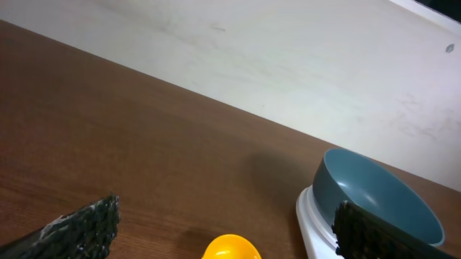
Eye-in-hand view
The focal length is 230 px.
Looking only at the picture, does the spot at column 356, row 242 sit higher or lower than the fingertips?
In the picture, the spot at column 356, row 242 appears lower than the fingertips.

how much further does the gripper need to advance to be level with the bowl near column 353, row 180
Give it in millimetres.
The bowl near column 353, row 180: 257 millimetres.

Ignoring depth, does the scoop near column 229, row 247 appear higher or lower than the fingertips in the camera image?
In the camera image, the scoop near column 229, row 247 appears lower than the fingertips.

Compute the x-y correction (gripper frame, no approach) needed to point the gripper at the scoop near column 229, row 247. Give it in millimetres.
You'd move 1 millimetre to the left and 147 millimetres down.

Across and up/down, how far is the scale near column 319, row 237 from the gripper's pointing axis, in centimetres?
The sideways and vertical offset from the gripper's axis to the scale near column 319, row 237 is 12.0 centimetres to the right and 19.6 centimetres down.

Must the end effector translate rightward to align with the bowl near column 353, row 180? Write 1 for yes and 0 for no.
1

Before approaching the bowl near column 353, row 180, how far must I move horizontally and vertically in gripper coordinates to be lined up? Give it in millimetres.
Aligning the claw with the bowl near column 353, row 180 in the gripper's frame takes 214 millimetres to the right and 186 millimetres down.

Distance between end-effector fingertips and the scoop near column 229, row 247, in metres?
I estimate 0.175 metres.

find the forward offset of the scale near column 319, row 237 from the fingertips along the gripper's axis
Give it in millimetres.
That'd be 147 millimetres.

